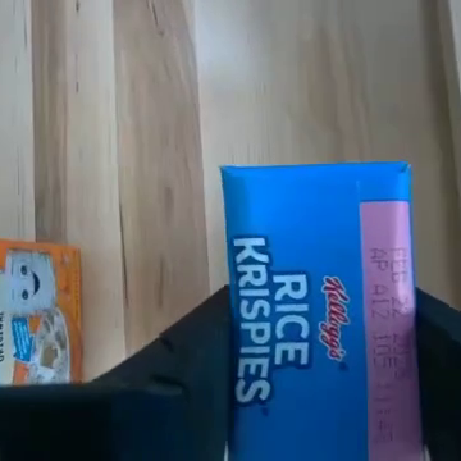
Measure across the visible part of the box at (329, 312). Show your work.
Actual span ~ 3.8 cm
Opposite edges: (233, 316), (414, 310)
Apparent span = sqrt((414 - 233)**2 + (316 - 310)**2) = 181 px
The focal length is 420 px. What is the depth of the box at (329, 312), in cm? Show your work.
Depth = focal length * actual span / apparent span = 420 * 3.8 / 181 = 8.8 cm
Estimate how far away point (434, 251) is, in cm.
21.0
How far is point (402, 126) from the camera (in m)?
0.21
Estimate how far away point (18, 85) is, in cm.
21.9
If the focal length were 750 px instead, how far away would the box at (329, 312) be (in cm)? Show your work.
Depth = focal length * actual span / apparent span = 750 * 3.8 / 181 = 15.7 cm
